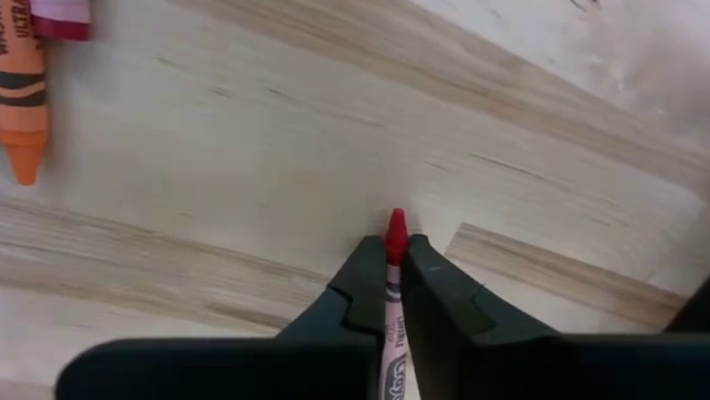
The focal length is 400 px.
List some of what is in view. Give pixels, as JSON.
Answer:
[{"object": "red-tipped paper-wrapped crayon", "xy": [393, 289]}]

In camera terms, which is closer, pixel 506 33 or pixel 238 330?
pixel 506 33

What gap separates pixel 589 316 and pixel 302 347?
0.408 feet

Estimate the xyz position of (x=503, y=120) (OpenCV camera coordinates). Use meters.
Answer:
(0.036, -0.019, 0.094)

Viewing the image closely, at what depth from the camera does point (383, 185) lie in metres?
0.096

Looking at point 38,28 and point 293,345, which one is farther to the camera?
point 38,28

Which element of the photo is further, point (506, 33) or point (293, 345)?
point (506, 33)

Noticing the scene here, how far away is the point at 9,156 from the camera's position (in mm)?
78

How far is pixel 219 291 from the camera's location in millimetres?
102

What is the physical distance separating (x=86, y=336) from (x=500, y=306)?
3.96 inches

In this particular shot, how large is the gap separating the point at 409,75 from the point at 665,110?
7.0cm

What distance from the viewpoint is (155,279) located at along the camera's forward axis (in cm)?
9.8

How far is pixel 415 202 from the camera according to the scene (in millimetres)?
99

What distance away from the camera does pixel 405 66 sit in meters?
0.085

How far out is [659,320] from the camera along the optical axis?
5.23 inches

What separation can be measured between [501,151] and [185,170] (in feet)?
0.245

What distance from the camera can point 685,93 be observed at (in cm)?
9.7

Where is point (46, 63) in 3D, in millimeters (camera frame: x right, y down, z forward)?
(-58, -26, 74)
